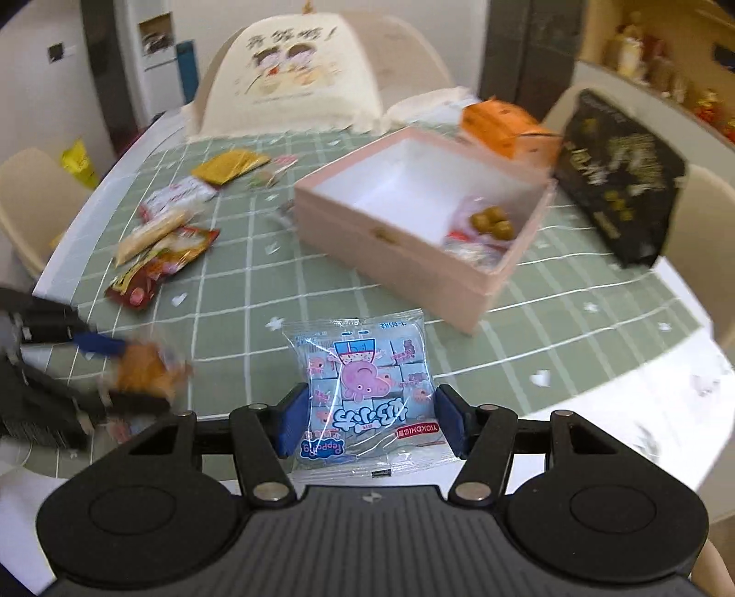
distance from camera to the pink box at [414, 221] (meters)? 0.362 m
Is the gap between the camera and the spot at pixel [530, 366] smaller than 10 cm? no
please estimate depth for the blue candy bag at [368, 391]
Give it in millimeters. 130 mm
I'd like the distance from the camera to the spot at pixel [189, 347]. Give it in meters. 0.254 m
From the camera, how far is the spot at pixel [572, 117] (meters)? 0.390 m
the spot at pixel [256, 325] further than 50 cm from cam no
